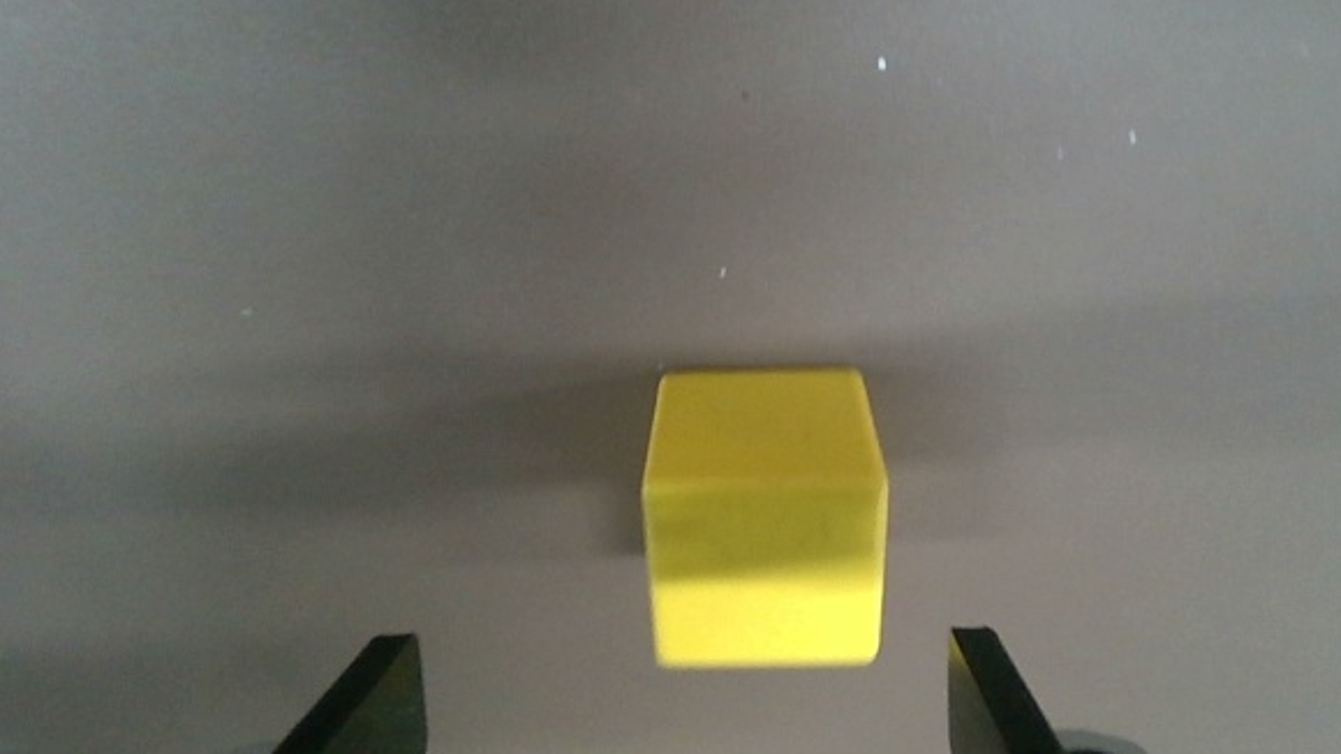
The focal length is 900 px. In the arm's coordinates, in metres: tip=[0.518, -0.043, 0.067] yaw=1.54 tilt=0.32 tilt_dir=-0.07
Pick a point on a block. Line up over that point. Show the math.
Block: pixel (764, 519)
Going straight down, the gripper lands at: (694, 553)
Offset right in the picture ≈ 0.014 m
Offset up in the picture ≈ 0.008 m
Picture right, in the arm's axes = (cos(yaw), sin(yaw)) = (cos(1.54), sin(1.54)) = (0.031, 1.000)
Picture up, in the arm's axes = (-sin(yaw), cos(yaw)) = (-1.000, 0.031)
Move = offset right × picture right + offset up × picture up = 0.014 × (0.031, 1.000) + 0.008 × (-1.000, 0.031) = (-0.008, 0.014) m
New position = tip + move = (0.518, -0.043) + (-0.008, 0.014) = (0.510, -0.029) m
Length of the move = √((-0.008)² + 0.014²) = 0.016 m
Lined up before the move (within 0.02 m)? 0.016 < 0.02, so yes
